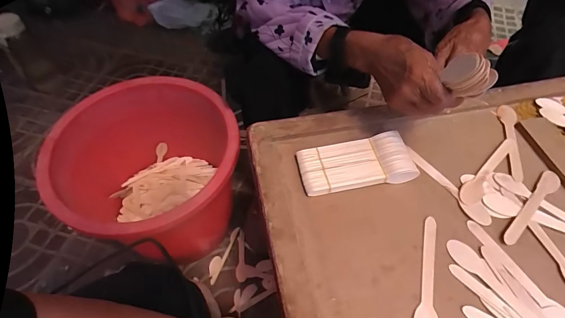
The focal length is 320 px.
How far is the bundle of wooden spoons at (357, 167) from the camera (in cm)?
45.8
